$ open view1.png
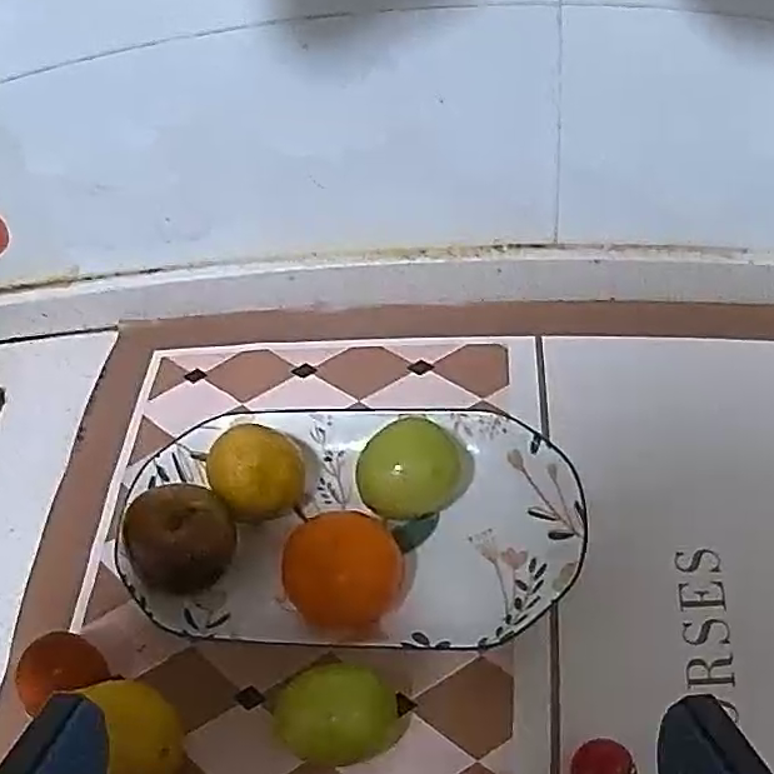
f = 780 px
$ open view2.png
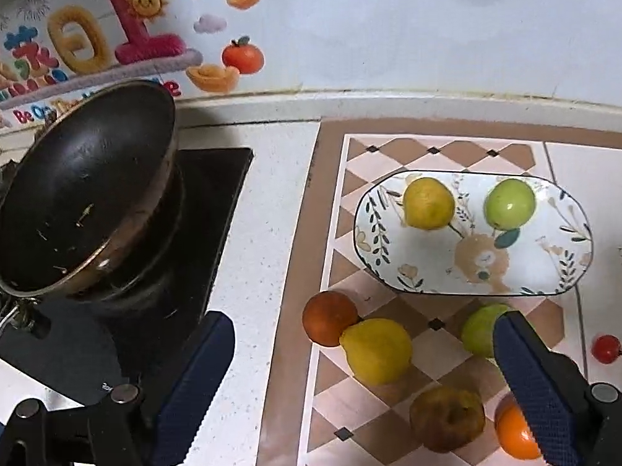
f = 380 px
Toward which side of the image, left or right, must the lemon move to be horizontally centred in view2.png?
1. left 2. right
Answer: 1
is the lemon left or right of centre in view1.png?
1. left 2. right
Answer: 1
